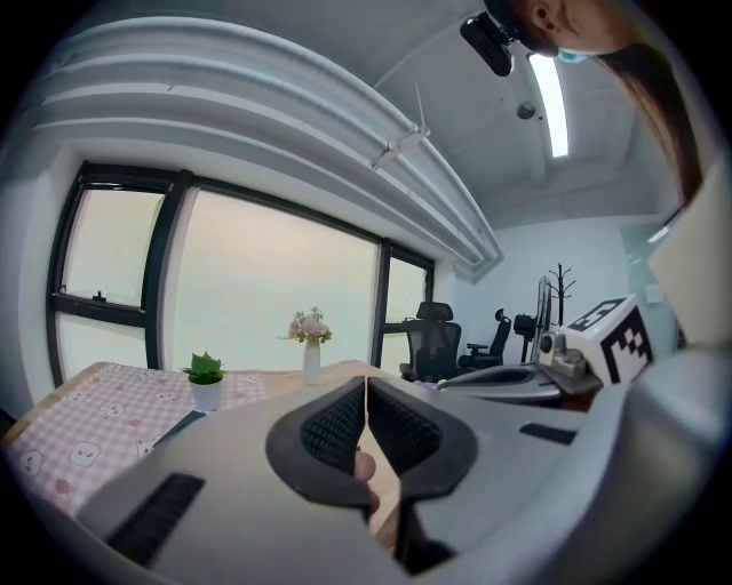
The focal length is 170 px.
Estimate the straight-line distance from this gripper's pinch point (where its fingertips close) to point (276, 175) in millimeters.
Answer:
1143

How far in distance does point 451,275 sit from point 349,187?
1.64m

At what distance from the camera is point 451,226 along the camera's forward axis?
174.4 cm

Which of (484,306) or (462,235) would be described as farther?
(484,306)

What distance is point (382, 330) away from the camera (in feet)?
5.39

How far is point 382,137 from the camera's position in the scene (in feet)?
2.65

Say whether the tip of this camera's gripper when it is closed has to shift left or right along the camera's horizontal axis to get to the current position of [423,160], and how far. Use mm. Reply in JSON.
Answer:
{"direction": "right", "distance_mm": 356}

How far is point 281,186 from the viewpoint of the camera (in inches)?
36.88

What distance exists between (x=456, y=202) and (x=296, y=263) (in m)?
1.43

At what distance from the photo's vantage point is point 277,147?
0.78 meters

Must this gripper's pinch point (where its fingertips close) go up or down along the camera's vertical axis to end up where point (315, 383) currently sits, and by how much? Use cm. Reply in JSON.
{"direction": "down", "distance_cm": 34.9}

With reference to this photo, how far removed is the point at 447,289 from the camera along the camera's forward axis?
6.865 feet

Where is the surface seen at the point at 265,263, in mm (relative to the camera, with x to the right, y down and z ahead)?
(-688, -197, 1087)

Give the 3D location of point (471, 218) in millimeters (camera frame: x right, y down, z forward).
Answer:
(1051, -727, 1481)

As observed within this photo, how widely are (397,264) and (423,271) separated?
547 millimetres

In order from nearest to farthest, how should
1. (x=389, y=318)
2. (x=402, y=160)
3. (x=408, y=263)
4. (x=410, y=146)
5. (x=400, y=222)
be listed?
(x=410, y=146)
(x=402, y=160)
(x=400, y=222)
(x=389, y=318)
(x=408, y=263)

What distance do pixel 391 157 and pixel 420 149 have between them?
0.18 meters

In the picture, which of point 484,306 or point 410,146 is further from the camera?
point 484,306

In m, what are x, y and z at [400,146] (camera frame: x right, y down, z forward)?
(0.199, -0.822, 0.797)

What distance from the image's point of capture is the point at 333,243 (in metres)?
1.42

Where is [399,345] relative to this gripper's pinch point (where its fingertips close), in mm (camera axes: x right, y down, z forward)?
(370, 547, 1741)

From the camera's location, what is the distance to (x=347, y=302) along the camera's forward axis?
1.50m

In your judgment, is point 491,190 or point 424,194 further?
point 491,190

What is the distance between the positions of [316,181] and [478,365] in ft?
6.81

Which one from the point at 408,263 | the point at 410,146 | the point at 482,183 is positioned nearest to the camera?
the point at 410,146

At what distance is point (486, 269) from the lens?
2.53 m

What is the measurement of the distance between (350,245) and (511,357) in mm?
2751
